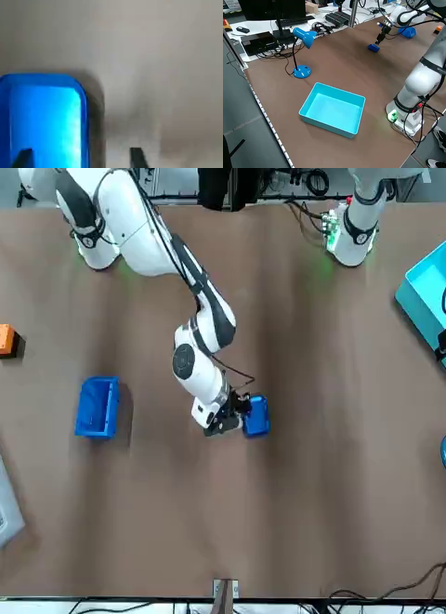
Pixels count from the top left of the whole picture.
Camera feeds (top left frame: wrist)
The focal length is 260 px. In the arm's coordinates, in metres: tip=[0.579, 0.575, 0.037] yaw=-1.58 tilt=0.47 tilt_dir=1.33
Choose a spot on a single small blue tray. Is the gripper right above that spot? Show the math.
Single small blue tray: pixel (42, 131)
Spot straight below the gripper: (109, 139)
Offset right in the picture ≈ -0.057 m
Offset up in the picture ≈ 0.000 m
Picture right, in the arm's axes = (cos(yaw), sin(yaw)) = (cos(-1.58), sin(-1.58)) = (-0.009, -1.000)
Picture up, in the arm's axes = (-sin(yaw), cos(yaw)) = (1.000, -0.009)
Move = offset right × picture right + offset up × picture up = -0.057 × (-0.009, -1.000) + 0.000 × (1.000, -0.009) = (0.001, 0.057) m
New position = tip + move = (0.579, 0.575) + (0.001, 0.057) = (0.580, 0.632) m
Length of the move = √(0.001² + 0.057²) = 0.057 m
Lined up (within 0.02 m)? 0.057 ≥ 0.02, so no
